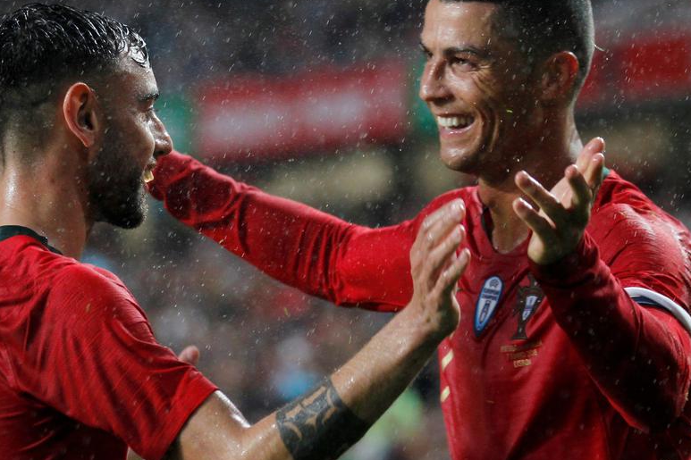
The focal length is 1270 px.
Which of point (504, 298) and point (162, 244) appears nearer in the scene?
point (504, 298)

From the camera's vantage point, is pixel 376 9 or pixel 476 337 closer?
pixel 476 337

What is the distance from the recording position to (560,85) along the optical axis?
2.69 metres

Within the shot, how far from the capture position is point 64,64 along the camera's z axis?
7.77 ft

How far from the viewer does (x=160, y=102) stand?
11.9 m

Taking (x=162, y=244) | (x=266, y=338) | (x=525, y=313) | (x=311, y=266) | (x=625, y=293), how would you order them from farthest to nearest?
(x=162, y=244), (x=266, y=338), (x=311, y=266), (x=525, y=313), (x=625, y=293)

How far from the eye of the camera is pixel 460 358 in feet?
8.68

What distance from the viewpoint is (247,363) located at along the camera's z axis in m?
9.55

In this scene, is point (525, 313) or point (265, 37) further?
point (265, 37)

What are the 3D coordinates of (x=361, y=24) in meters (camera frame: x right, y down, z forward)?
(0.15, -2.01, 12.54)

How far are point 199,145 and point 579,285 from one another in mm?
9959

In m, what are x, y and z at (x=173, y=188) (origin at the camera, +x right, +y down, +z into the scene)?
(-0.43, -0.10, 3.18)

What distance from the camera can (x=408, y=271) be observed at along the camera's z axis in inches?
116

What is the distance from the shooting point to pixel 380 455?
25.3 ft

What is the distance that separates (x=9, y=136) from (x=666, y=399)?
1277mm

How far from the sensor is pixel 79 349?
207cm

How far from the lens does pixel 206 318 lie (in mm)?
10657

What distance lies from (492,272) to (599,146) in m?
0.57

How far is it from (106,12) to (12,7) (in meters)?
2.14

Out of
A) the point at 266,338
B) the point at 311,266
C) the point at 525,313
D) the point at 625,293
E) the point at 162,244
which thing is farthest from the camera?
the point at 162,244

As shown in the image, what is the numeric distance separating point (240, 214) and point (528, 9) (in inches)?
36.0

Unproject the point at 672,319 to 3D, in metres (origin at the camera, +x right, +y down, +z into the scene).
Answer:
(0.56, 0.15, 2.22)

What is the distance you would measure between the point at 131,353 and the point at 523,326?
0.85 metres
